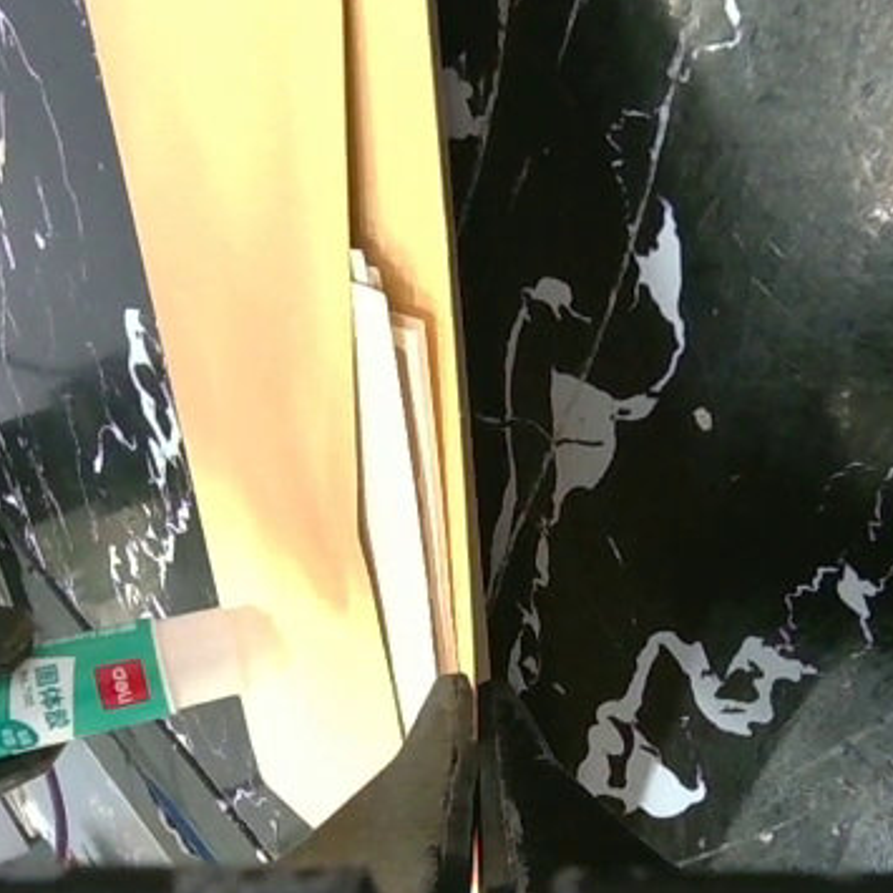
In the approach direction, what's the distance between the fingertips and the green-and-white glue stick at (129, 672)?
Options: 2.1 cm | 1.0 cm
2.1 cm

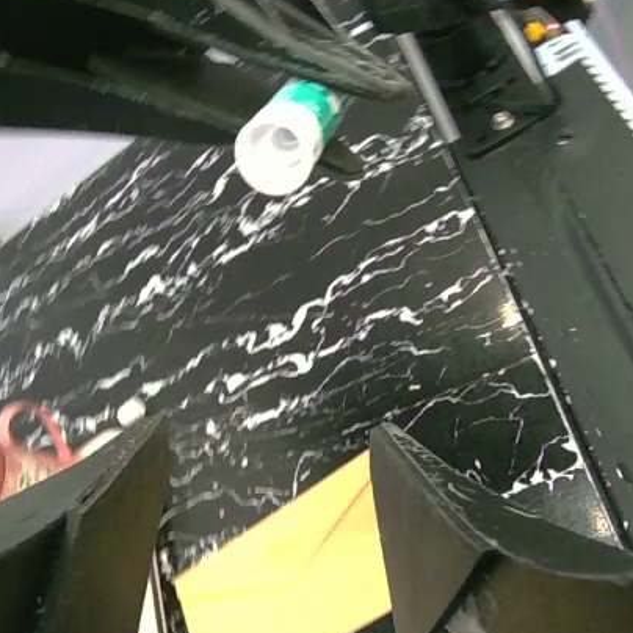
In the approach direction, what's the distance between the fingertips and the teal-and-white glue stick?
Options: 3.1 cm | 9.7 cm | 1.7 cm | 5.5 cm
5.5 cm

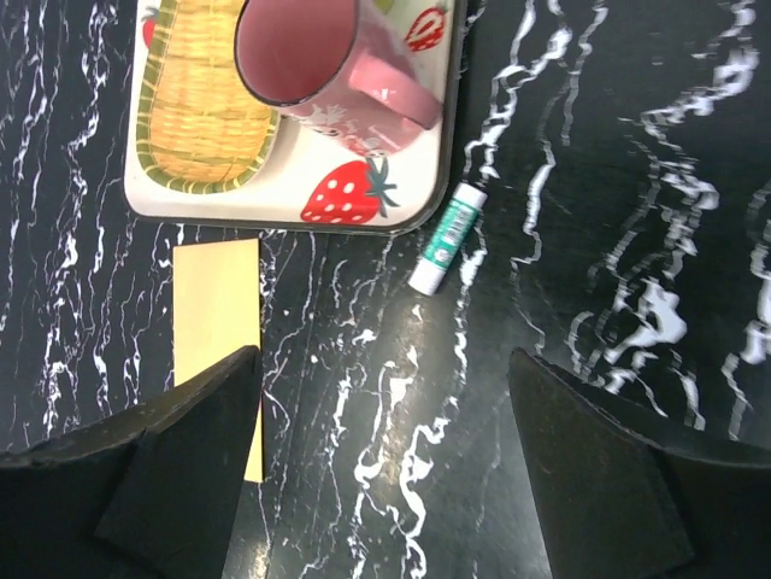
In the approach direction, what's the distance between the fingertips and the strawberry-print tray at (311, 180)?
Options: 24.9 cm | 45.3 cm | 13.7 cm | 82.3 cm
24.9 cm

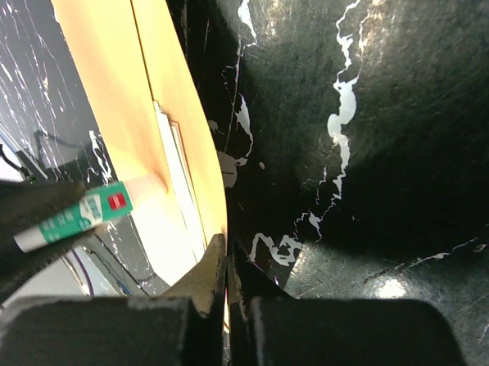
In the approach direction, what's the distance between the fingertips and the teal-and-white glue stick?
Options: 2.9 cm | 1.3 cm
2.9 cm

